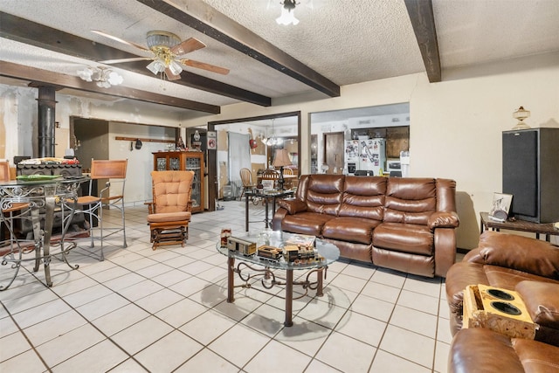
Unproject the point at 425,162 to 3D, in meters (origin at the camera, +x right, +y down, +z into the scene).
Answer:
(2.06, -0.33, 3.65)

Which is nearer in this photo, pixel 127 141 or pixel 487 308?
pixel 487 308

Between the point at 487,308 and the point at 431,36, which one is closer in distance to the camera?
the point at 487,308

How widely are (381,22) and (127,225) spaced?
499cm

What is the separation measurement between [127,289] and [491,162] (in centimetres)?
426

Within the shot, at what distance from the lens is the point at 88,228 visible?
4.38 meters

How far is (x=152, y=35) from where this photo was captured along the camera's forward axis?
2508 mm

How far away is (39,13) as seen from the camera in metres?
2.22

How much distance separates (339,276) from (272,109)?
352 cm

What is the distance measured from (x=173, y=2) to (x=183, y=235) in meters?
2.78

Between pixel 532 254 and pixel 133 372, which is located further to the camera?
pixel 532 254

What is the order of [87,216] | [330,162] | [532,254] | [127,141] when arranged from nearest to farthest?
[532,254] → [87,216] → [127,141] → [330,162]

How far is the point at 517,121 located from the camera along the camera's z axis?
3.06 metres

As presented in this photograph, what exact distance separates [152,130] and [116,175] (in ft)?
14.2

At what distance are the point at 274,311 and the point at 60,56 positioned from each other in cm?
382

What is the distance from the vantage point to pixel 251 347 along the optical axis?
64.4 inches

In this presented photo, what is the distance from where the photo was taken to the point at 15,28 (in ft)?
7.42

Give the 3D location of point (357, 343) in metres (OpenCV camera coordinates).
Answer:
(0.50, 1.01, 1.68)

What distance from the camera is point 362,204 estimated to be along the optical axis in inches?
140

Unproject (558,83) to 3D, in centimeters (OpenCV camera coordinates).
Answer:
(304, -112, 284)

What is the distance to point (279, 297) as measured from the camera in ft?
7.40

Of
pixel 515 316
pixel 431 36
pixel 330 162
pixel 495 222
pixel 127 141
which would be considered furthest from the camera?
pixel 330 162

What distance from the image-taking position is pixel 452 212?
276 centimetres
